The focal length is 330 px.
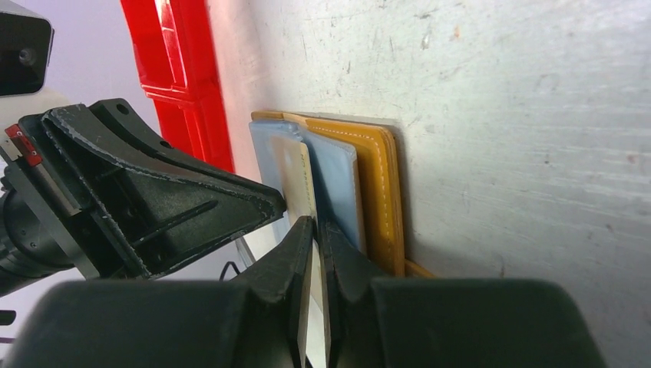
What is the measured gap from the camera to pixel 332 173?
0.12 m

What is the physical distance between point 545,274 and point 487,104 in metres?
0.03

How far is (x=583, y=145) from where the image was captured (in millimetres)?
49

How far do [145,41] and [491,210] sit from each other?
0.49 metres

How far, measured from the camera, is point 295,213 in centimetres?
17.6

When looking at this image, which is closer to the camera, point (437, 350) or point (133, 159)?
point (437, 350)

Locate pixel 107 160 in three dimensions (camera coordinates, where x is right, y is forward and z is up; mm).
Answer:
(-108, 165, 11)

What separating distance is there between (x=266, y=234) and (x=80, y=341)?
0.34 metres

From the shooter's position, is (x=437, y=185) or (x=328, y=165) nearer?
(x=437, y=185)

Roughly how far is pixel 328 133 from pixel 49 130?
13.9cm

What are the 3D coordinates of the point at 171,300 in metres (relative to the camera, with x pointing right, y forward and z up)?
(-0.015, 0.032, -0.011)

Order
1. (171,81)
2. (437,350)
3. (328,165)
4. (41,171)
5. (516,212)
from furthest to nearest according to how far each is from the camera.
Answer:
1. (171,81)
2. (41,171)
3. (328,165)
4. (516,212)
5. (437,350)

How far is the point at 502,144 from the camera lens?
6.2 cm

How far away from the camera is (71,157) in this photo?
163 mm

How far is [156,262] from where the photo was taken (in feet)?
0.61

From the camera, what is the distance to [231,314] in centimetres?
3.6

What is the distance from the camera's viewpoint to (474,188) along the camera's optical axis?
0.07 m

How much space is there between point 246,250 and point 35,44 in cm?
54.8

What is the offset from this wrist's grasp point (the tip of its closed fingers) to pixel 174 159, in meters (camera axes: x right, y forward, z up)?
(-0.081, 0.039, 0.032)

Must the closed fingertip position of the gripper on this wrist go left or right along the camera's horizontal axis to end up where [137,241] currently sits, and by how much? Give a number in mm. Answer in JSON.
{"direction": "left", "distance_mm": 96}

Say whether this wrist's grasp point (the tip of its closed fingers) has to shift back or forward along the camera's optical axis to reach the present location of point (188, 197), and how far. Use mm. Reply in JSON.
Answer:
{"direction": "forward", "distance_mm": 32}

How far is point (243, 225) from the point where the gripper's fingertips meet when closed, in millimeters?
57

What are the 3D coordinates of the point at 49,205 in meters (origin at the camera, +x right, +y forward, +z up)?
(-0.134, 0.161, -0.011)

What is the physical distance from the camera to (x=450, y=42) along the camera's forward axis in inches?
2.63

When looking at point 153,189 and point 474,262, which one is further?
point 153,189

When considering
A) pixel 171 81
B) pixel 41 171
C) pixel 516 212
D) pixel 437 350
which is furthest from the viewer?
pixel 171 81

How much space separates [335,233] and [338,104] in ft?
0.15
